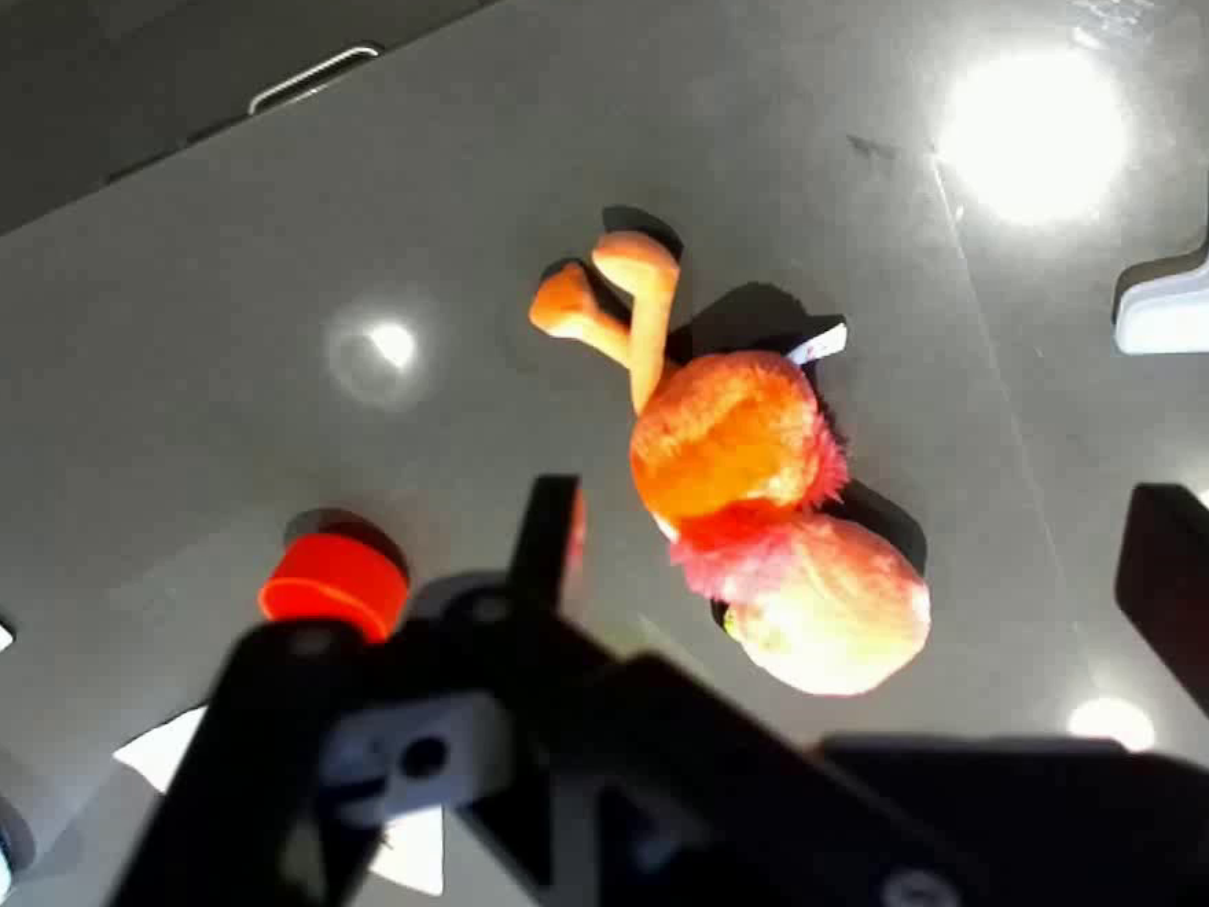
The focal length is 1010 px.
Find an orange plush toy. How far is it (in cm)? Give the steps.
Location: (734, 451)
Edges: (603, 238), (870, 688)
Span in the image = √((870 − 603)² + (688 − 238)²) = 523 px
True span ≈ 21.7 cm
Distance from the camera = focal length × true span ÷ span in the image = 1010 × 21.7 ÷ 523 = 41.9 cm
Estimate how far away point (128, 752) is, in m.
0.703
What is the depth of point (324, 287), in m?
0.473
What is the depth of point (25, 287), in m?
0.520
